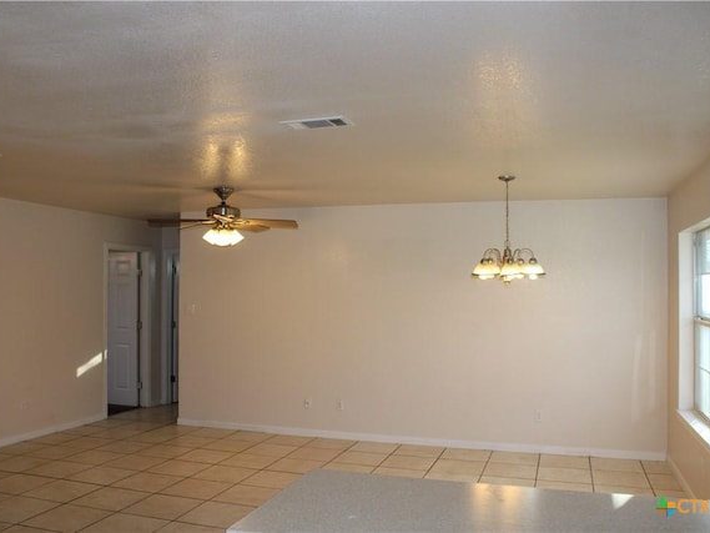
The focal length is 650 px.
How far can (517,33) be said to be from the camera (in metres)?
2.23

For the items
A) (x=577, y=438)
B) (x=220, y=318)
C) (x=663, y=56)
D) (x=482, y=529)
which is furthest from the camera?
(x=220, y=318)

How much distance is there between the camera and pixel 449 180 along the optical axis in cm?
525

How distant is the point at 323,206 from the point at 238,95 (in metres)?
4.09

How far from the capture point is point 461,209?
6.63m

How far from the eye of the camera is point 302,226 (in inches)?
282

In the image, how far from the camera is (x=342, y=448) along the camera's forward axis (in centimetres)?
656

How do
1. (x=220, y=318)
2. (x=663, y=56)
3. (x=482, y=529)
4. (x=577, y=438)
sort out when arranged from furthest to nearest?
(x=220, y=318) → (x=577, y=438) → (x=663, y=56) → (x=482, y=529)

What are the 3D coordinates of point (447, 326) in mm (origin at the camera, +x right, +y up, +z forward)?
(950, -616, 6646)

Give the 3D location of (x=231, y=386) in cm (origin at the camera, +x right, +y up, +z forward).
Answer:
(-141, -137, 741)

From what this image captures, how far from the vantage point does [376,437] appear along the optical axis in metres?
6.85

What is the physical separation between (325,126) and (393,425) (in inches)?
162

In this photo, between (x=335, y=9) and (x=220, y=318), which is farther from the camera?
(x=220, y=318)

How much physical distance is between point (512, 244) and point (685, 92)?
364 centimetres

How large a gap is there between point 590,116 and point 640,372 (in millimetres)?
3607

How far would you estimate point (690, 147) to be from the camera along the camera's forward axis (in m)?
3.97

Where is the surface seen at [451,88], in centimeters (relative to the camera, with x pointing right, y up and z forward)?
(42, 78, 284)

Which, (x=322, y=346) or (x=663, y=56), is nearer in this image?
(x=663, y=56)

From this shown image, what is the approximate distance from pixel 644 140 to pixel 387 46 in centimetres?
215

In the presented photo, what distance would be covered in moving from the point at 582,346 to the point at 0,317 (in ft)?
18.7

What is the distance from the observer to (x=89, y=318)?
760 cm

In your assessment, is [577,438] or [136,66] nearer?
[136,66]

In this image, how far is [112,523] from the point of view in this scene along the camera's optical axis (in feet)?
14.4
